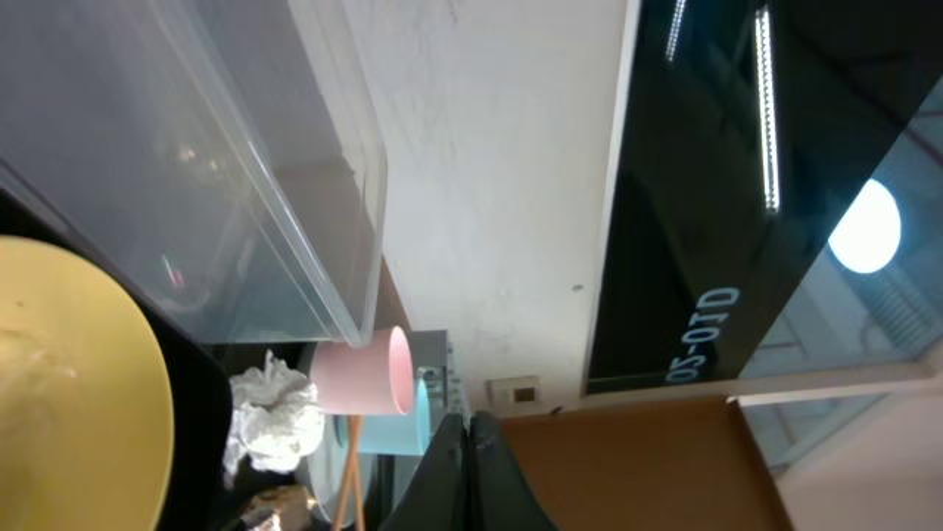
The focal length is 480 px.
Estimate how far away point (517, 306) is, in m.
0.946
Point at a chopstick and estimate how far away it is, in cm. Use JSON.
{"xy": [355, 421], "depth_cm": 43.7}
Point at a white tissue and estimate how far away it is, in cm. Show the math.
Location: (276, 429)
Opposite edges: (272, 470), (280, 361)
Size in the image = sqrt((280 - 272)**2 + (470 - 361)**2) = 109 px
Actual size ~ 7.1 cm
Depth = focal length * actual size / size in the image = 480 * 7.1 / 109 = 31.3 cm
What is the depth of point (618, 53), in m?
0.563
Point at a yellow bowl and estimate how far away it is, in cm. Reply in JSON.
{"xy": [86, 406], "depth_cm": 19.0}
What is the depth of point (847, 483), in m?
1.796
